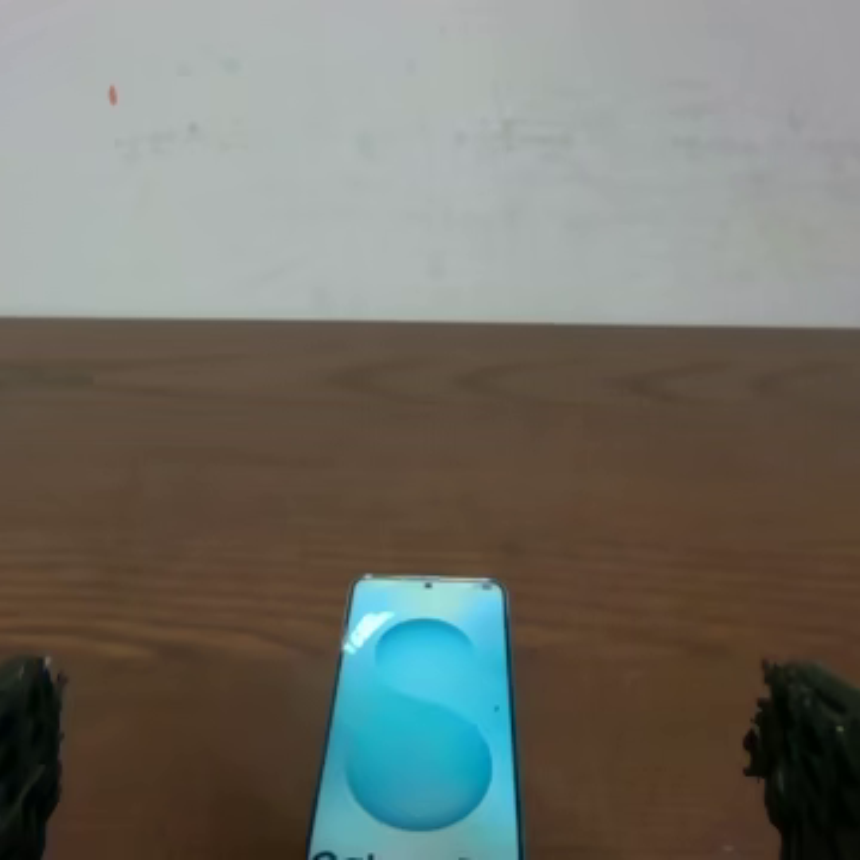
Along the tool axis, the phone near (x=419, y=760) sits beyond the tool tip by 12.2 cm.
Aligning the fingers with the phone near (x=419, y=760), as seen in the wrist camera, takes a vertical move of 15.0 cm down.
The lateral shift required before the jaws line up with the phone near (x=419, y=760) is 0.4 cm right.
